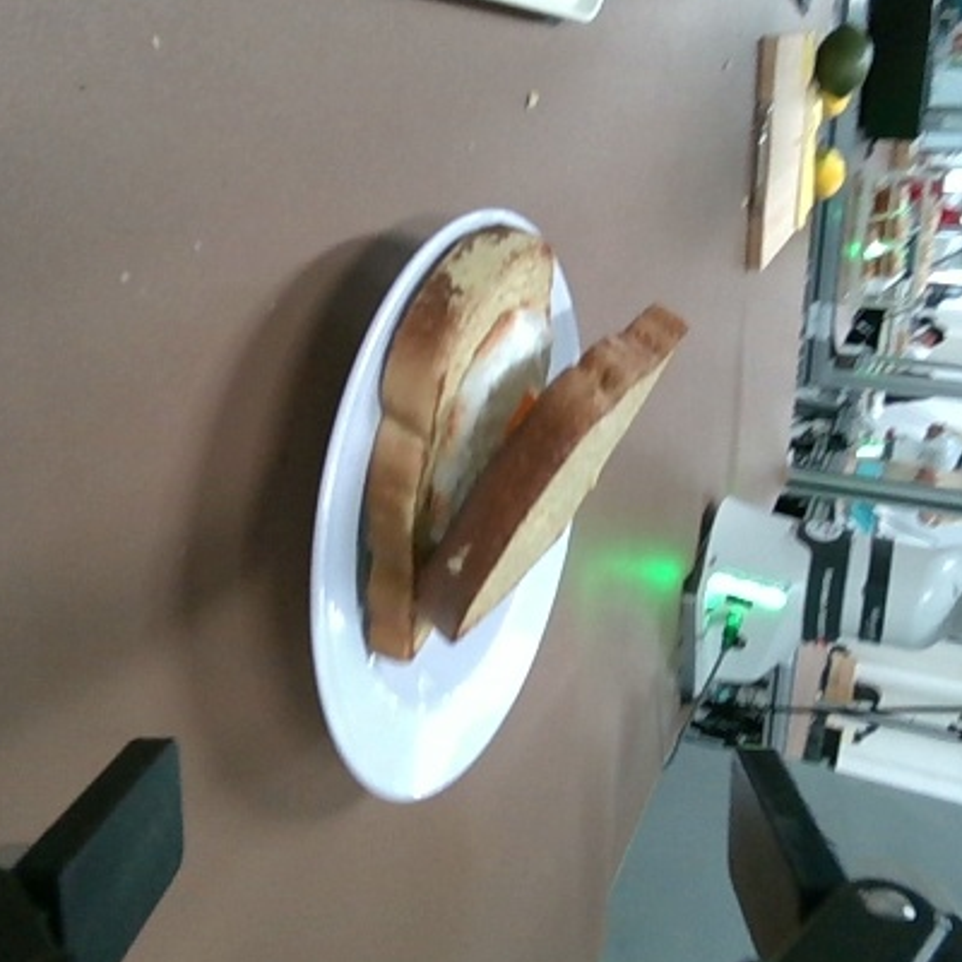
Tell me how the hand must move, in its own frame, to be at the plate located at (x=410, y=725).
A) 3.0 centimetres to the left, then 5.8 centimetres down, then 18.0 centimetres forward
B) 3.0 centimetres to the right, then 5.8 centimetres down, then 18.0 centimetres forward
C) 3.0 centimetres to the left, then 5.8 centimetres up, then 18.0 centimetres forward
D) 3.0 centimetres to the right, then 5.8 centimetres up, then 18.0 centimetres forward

A) 3.0 centimetres to the left, then 5.8 centimetres down, then 18.0 centimetres forward

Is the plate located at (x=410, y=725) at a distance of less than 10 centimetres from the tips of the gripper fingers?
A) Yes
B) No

B) No

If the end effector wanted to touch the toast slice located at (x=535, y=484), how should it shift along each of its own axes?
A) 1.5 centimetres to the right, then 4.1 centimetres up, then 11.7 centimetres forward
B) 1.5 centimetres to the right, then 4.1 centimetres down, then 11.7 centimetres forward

A) 1.5 centimetres to the right, then 4.1 centimetres up, then 11.7 centimetres forward

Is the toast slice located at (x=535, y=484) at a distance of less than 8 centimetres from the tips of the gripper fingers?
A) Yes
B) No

B) No

